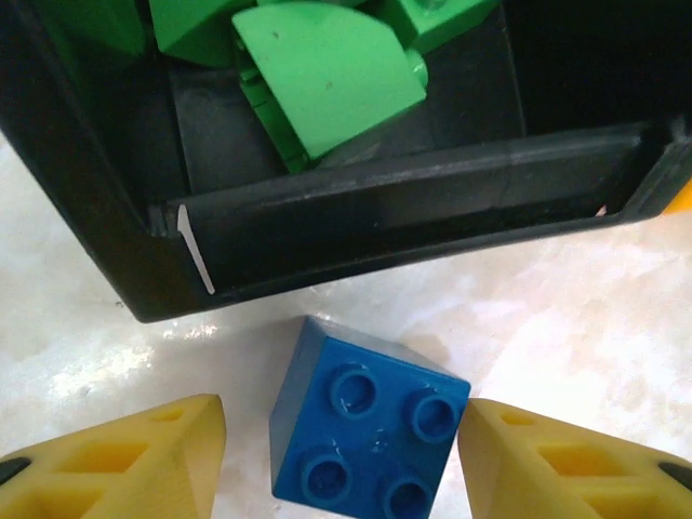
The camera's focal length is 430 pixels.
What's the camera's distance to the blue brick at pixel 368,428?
Somewhere near 3.2 in.
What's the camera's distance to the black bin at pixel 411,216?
Somewhere near 3.4 in.
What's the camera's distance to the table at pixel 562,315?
Somewhere near 5.2 in.
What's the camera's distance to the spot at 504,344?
Somewhere near 5.0 in.
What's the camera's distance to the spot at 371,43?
Somewhere near 3.4 in.
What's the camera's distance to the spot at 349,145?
Somewhere near 3.6 in.
